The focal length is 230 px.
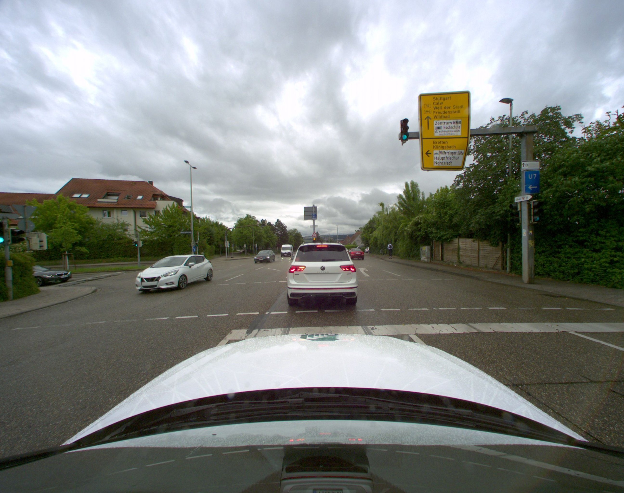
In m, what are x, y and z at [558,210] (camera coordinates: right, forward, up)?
(9.70, 9.37, 1.36)

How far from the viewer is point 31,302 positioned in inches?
328

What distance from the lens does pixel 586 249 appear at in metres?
8.50

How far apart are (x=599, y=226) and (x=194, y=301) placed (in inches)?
553

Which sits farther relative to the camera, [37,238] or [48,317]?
[37,238]

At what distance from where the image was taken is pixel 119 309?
666 centimetres

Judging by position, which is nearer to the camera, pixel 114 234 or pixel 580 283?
pixel 580 283

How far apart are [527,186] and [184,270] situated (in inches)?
575

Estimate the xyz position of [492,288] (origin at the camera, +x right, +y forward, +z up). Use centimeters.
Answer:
(641, 852, -156)

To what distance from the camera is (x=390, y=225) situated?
31.9 metres

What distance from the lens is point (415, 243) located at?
22.7m

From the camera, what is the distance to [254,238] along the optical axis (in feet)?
194

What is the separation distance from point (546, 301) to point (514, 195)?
589 cm

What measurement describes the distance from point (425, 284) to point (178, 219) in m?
36.6

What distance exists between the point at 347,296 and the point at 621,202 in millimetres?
10455

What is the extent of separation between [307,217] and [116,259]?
27.7 metres

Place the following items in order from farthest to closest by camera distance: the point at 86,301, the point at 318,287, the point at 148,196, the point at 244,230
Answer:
the point at 244,230
the point at 148,196
the point at 86,301
the point at 318,287

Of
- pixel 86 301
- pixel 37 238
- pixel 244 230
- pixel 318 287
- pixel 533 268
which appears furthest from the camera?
pixel 244 230

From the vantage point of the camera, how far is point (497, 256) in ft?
43.4

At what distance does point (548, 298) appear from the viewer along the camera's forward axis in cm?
690

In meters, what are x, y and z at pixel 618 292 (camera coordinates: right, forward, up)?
(9.16, 7.08, -1.43)

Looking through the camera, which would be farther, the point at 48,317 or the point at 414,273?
the point at 414,273

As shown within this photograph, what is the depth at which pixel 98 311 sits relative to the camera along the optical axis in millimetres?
6405
